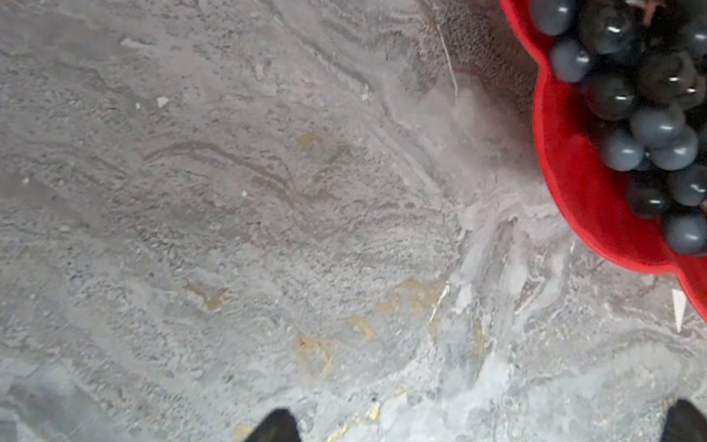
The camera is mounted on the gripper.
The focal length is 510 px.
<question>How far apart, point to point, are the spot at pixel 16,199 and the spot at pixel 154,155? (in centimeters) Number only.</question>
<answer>4.0</answer>
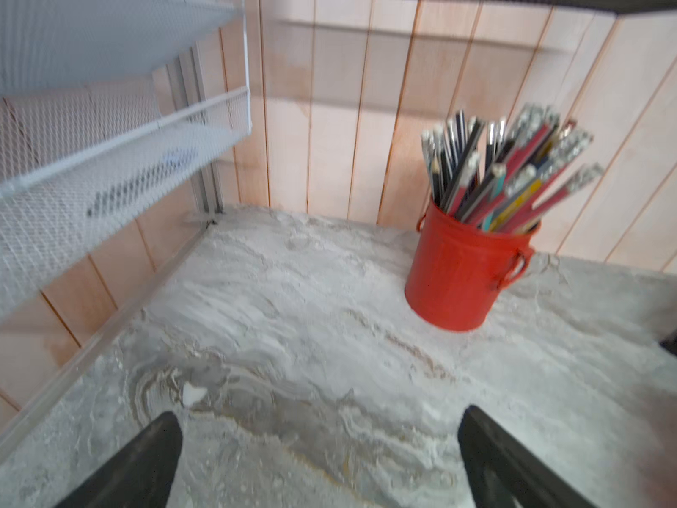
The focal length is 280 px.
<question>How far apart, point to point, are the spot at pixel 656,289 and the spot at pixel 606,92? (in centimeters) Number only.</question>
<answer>23.8</answer>
